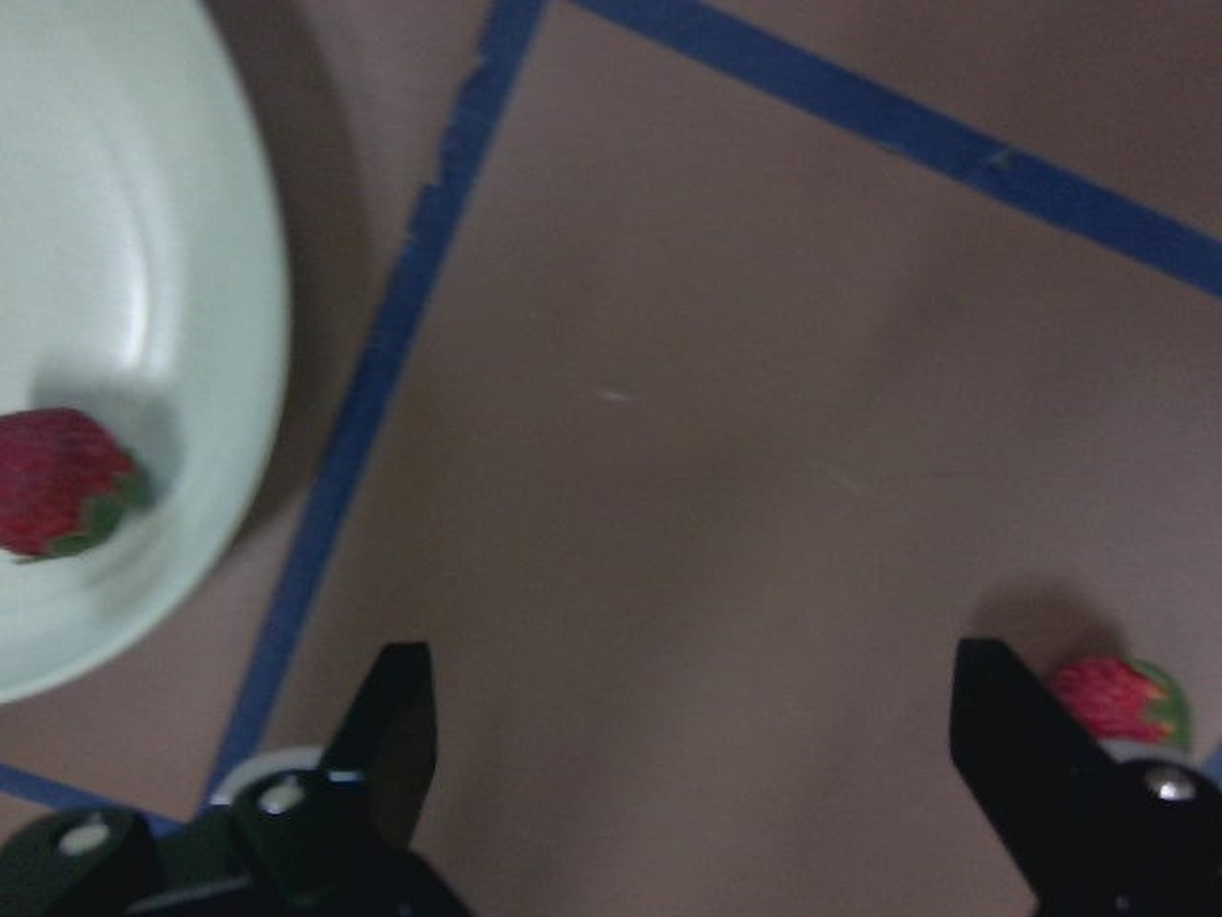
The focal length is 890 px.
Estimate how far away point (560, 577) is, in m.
0.212
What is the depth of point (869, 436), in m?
0.198
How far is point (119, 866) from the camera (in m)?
0.091
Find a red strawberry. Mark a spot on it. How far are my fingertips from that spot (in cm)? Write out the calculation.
Where the fingertips would meet: pixel (690, 672), depth ≈ 15.9 cm
Red strawberry: pixel (69, 482), depth ≈ 18.1 cm
Ahead = object depth - fingertip depth = 18.1 - 15.9 = 2.2 cm
Right of the fingertips ≈ -12.5 cm
Down from the fingertips ≈ -3.3 cm
Straight-line distance = √(ahead² + right² + down²) = √(2.2² + (-12.5)² + (-3.3)²) = 13.1 cm
